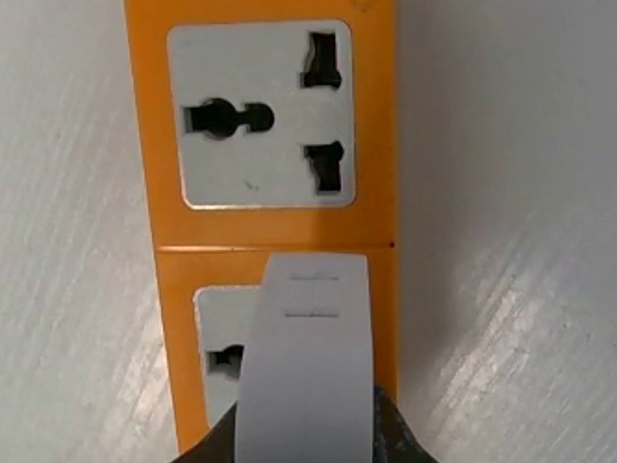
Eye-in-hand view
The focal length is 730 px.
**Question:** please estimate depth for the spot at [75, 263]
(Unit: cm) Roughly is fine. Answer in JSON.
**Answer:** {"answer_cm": 18}

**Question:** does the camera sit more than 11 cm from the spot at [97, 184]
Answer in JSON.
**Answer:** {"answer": true}

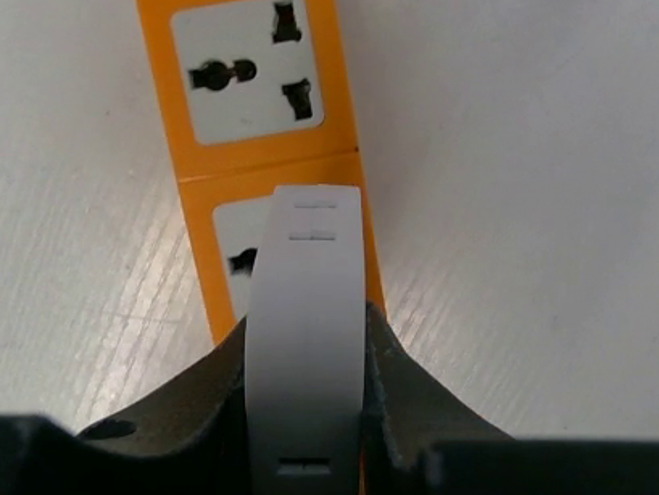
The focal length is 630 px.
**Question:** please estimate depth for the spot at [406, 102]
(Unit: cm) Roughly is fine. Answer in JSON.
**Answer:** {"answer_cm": 19}

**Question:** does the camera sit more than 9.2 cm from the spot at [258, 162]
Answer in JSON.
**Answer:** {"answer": true}

